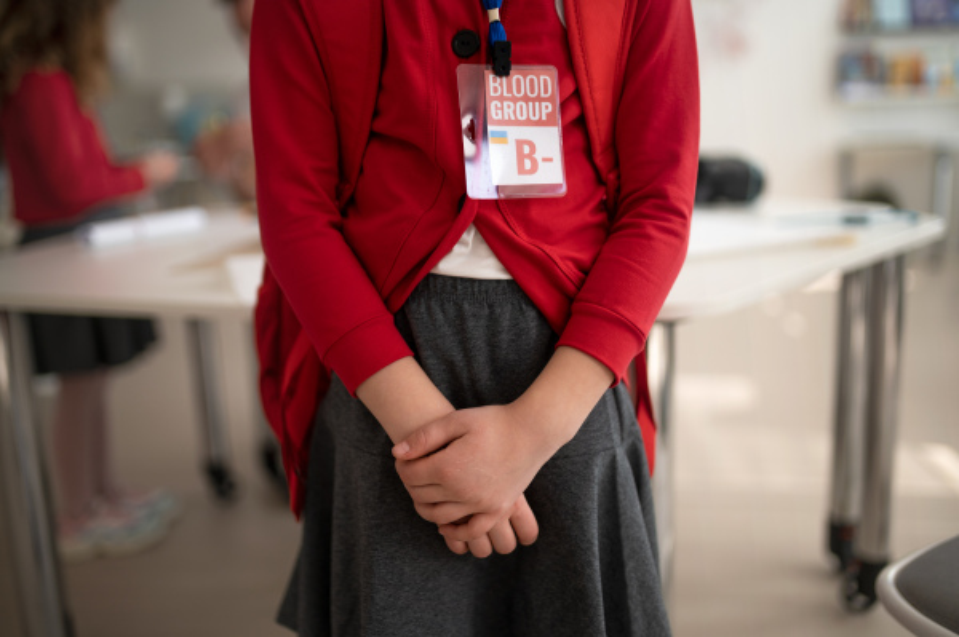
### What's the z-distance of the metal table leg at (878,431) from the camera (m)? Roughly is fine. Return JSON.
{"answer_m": 2.1}

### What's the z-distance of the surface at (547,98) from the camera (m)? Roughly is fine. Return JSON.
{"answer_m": 1.3}

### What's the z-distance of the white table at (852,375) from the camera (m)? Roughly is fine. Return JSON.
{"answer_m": 2.2}

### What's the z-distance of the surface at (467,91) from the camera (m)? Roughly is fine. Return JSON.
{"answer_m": 1.3}

